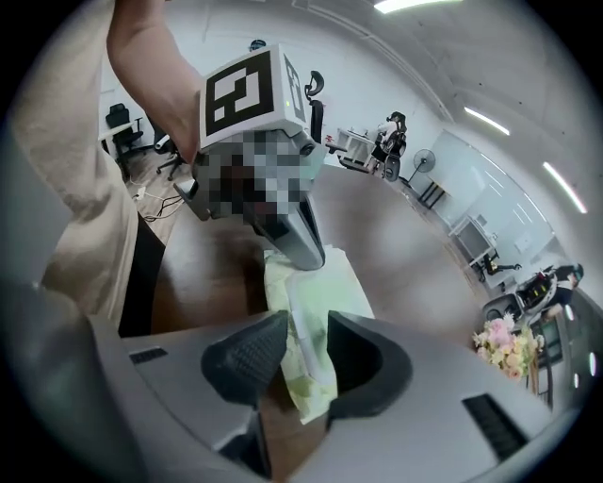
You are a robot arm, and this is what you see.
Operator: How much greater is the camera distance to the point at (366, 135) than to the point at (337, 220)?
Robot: 2626 mm
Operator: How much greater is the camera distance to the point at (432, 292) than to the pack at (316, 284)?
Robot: 118 mm
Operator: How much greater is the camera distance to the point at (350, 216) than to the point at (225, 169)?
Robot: 251 mm
